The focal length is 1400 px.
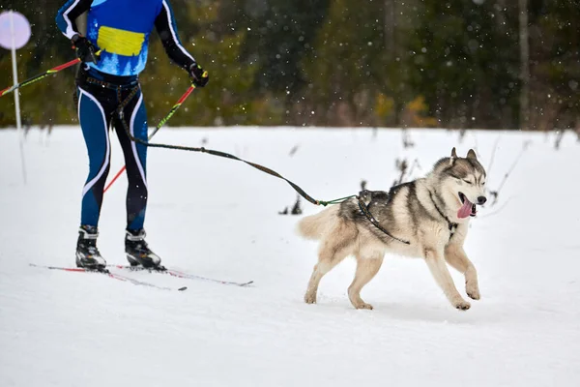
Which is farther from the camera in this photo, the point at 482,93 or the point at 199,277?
the point at 482,93

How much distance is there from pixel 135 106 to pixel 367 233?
1.75 m

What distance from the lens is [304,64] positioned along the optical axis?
147ft

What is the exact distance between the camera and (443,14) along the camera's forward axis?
40.1m

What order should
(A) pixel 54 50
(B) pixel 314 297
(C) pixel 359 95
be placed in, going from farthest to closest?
(C) pixel 359 95, (A) pixel 54 50, (B) pixel 314 297

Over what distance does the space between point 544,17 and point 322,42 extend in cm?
960

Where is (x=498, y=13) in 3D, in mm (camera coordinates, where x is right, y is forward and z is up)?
(6216, 41844, 5380)

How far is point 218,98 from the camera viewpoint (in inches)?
1558

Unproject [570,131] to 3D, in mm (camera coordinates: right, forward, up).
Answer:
(4722, 23578, 1048)

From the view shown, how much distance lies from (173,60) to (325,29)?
33880mm

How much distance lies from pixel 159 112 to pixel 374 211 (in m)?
28.6

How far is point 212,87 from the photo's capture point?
39031 millimetres

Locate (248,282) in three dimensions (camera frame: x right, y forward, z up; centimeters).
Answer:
(-28, 939, -59)

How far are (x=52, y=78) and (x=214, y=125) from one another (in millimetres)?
10082

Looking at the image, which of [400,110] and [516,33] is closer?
[400,110]

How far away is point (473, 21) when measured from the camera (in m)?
40.7

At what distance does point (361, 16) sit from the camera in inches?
1711

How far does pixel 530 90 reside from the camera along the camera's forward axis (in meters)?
39.3

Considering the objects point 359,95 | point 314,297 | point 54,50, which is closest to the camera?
point 314,297

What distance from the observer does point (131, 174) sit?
9250 millimetres

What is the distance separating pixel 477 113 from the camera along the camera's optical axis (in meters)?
40.6

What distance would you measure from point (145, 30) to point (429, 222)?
2.30m
